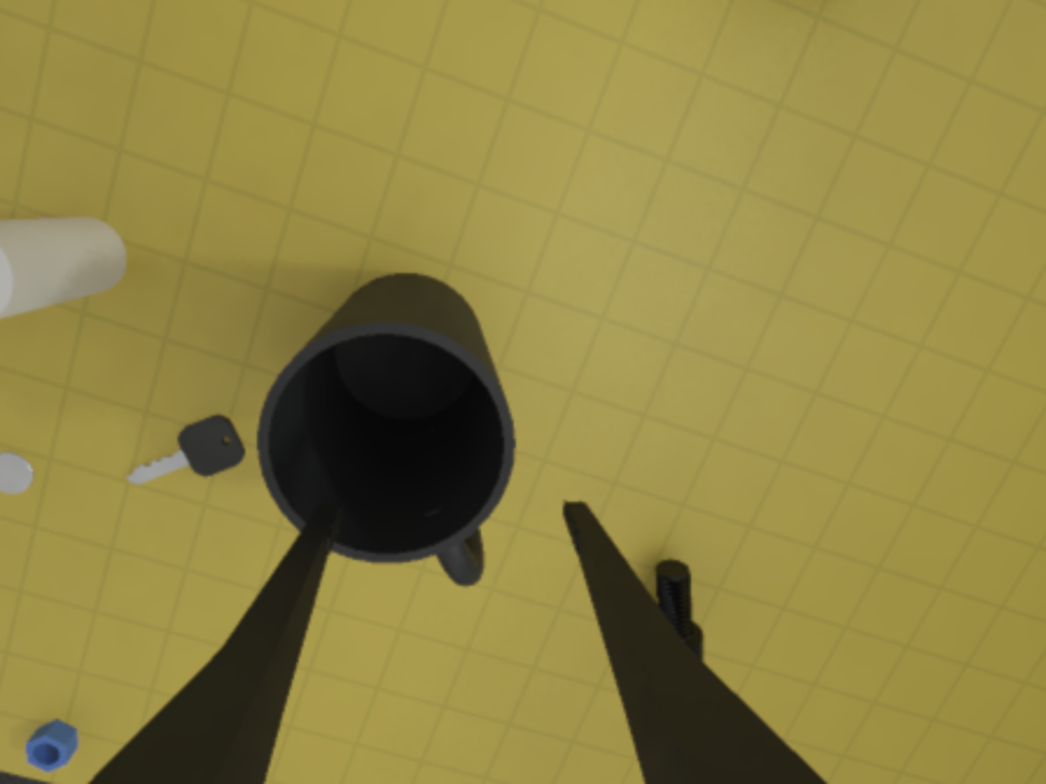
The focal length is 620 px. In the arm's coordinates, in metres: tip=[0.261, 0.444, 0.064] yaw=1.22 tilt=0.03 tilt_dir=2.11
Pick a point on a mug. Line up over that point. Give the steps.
Mug: at (393, 428)
Where the gripper would land: (445, 379)
Gap right in the picture ≈ -0.022 m
Gap up in the picture ≈ -0.018 m
Picture right, in the arm's axes = (cos(yaw), sin(yaw)) = (cos(1.22), sin(1.22)) = (0.344, 0.939)
Picture up, in the arm's axes = (-sin(yaw), cos(yaw)) = (-0.939, 0.344)
Move = gap right × picture right + gap up × picture up = -0.022 × (0.344, 0.939) + (-0.018) × (-0.939, 0.344) = (0.009, -0.027) m
New position = tip + move = (0.261, 0.444) + (0.009, -0.027) = (0.270, 0.417) m
Distance to move = √(0.009² + (-0.027)²) = 0.028 m
Lined up already (within 0.02 m)? 0.028 ≥ 0.02, so no
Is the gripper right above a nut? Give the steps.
Nut: at (52, 745)
Where the gripper would land: (445, 379)
Gap right in the picture ≈ -0.202 m
Gap up in the picture ≈ -0.191 m
Picture right, in the arm's axes = (cos(yaw), sin(yaw)) = (cos(1.22), sin(1.22)) = (0.344, 0.939)
Picture up, in the arm's axes = (-sin(yaw), cos(yaw)) = (-0.939, 0.344)
Move = gap right × picture right + gap up × picture up = -0.202 × (0.344, 0.939) + (-0.191) × (-0.939, 0.344) = (0.110, -0.255) m
New position = tip + move = (0.261, 0.444) + (0.110, -0.255) = (0.371, 0.189) m
Distance to move = √(0.110² + (-0.255)²) = 0.278 m
Lined up (within 0.02 m)? 0.278 ≥ 0.02, so no
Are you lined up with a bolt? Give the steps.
Bolt: at (678, 603)
Where the gripper would land: (445, 379)
Gap right in the picture ≈ 0.106 m
Gap up in the picture ≈ -0.104 m
Picture right, in the arm's axes = (cos(yaw), sin(yaw)) = (cos(1.22), sin(1.22)) = (0.344, 0.939)
Picture up, in the arm's axes = (-sin(yaw), cos(yaw)) = (-0.939, 0.344)
Move = gap right × picture right + gap up × picture up = 0.106 × (0.344, 0.939) + (-0.104) × (-0.939, 0.344) = (0.134, 0.064) m
New position = tip + move = (0.261, 0.444) + (0.134, 0.064) = (0.395, 0.508) m
Distance to move = √(0.134² + 0.064²) = 0.148 m
Lined up (within 0.02 m)? 0.148 ≥ 0.02, so no
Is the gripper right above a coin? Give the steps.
Coin: at (10, 472)
Where the gripper would land: (445, 379)
Gap right in the picture ≈ -0.197 m
Gap up in the picture ≈ -0.041 m
Picture right, in the arm's axes = (cos(yaw), sin(yaw)) = (cos(1.22), sin(1.22)) = (0.344, 0.939)
Picture up, in the arm's axes = (-sin(yaw), cos(yaw)) = (-0.939, 0.344)
Move = gap right × picture right + gap up × picture up = -0.197 × (0.344, 0.939) + (-0.041) × (-0.939, 0.344) = (-0.029, -0.199) m
New position = tip + move = (0.261, 0.444) + (-0.029, -0.199) = (0.232, 0.245) m
Distance to move = √((-0.029)² + (-0.199)²) = 0.201 m
Lined up (within 0.02 m)? 0.201 ≥ 0.02, so no
